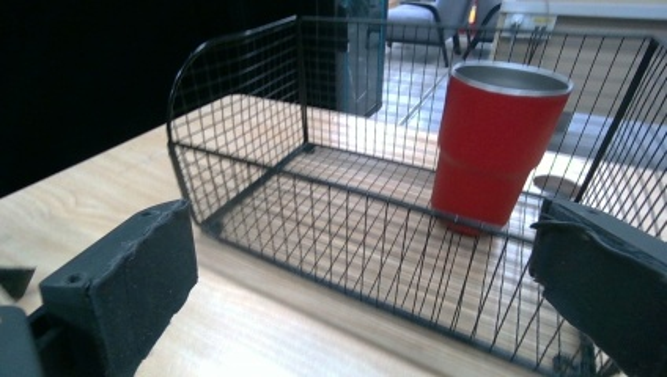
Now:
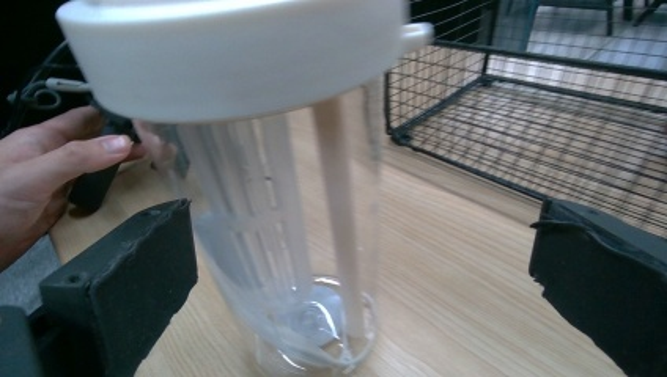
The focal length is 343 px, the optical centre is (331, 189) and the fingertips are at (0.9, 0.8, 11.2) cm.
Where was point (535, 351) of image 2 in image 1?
out of view
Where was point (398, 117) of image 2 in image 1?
[213, 198]
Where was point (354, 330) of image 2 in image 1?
out of view
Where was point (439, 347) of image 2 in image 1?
out of view
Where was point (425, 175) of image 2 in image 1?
[230, 271]
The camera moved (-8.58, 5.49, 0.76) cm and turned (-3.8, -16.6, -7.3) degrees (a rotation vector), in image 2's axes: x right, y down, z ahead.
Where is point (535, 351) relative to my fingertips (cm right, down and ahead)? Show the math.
Match in image 1: out of view, so can't triangulate
Estimated depth ~ 16.9 cm
Right of the camera ~ 10.2 cm
Down from the camera ~ 8.1 cm
From the fingertips = (right, down, depth) - fingertips = (10.2, 8.1, 16.9) - (0.9, 0.8, 11.2) = (9.3, 7.3, 5.7) cm
Between the fingers? no
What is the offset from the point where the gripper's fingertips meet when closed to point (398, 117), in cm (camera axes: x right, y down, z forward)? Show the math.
Match in image 1: (213, 198)
Lens distortion: small
Corrected for the turn = (213, 198) rotated by (3.8, 16.6, 7.3) degrees = (318, 167)
Shift in x = 318 - 398 = -80 px
Pixels from centre = 318 - 331 = -13 px
Depth = (focal length * move right - pixels from centre * move ahead) / shift = (343 * (-8.58) - (-13) * 0.76) / (-80) = (-2942.94 - (-9.88)) / (-80) = -2933.06 / (-80) = 36.7 cm
Right of the camera = (x - centre x) * depth / focal length = (398 - 331) * 36.7 / 343 = 7.2 cm
Down from the camera = (y - centre y) * depth / focal length = (117 - 189) * 36.7 / 343 = -7.7 cm
From the fingertips = (right, down, depth) - fingertips = (7.2, -7.7, 36.7) - (0.9, 0.8, 11.2) = (6.3, -8.5, 25.5) cm
Between the fingers? no
